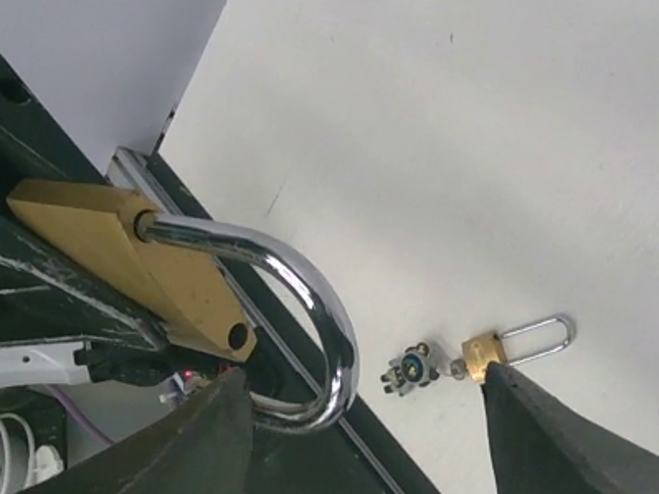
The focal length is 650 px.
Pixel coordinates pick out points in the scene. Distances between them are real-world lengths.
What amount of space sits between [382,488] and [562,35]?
0.358 m

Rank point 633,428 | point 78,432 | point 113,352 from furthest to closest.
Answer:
1. point 78,432
2. point 113,352
3. point 633,428

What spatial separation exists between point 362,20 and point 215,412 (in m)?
0.511

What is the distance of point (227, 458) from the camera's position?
0.120m

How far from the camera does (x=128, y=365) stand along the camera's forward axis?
538mm

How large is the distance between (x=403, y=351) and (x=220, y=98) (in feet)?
1.168

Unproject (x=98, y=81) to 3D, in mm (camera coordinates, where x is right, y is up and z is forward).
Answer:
(-263, 187, 772)

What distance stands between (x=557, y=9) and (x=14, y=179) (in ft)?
1.234

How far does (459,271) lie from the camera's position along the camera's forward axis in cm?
47.2

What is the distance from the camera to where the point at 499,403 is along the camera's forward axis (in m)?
0.124

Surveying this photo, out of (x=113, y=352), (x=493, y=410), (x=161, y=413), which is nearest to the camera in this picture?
(x=493, y=410)

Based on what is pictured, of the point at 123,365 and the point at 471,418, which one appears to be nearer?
the point at 471,418

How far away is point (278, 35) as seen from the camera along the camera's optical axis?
64.6cm

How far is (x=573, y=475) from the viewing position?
79mm

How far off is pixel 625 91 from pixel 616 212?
77 millimetres

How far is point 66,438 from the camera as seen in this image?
0.835 m

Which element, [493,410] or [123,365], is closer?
[493,410]

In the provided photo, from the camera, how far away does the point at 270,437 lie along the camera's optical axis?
584mm

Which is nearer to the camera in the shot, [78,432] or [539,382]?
[539,382]

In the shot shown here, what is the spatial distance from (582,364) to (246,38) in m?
0.470

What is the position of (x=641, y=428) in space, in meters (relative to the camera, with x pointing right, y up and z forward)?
(0.189, -0.110, 0.369)

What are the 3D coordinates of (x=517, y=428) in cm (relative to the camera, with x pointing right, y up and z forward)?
(3.3, -3.2, 10.9)

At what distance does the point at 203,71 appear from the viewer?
2.389 ft
